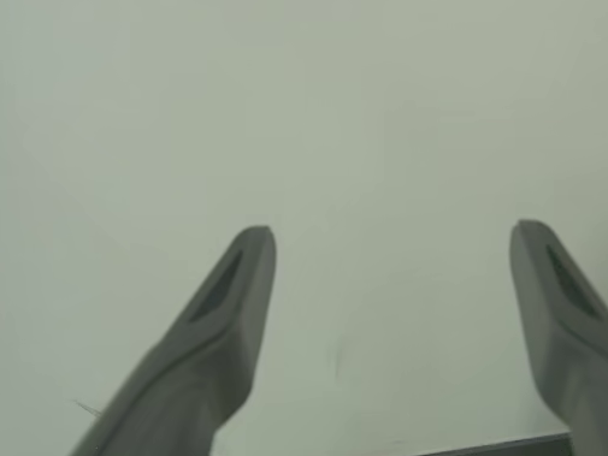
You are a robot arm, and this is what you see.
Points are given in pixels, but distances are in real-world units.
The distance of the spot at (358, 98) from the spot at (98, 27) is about 0.17 m.
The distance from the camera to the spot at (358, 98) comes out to 0.39 m.
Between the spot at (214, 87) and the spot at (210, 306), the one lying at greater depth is the spot at (214, 87).
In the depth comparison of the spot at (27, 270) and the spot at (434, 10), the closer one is the spot at (434, 10).
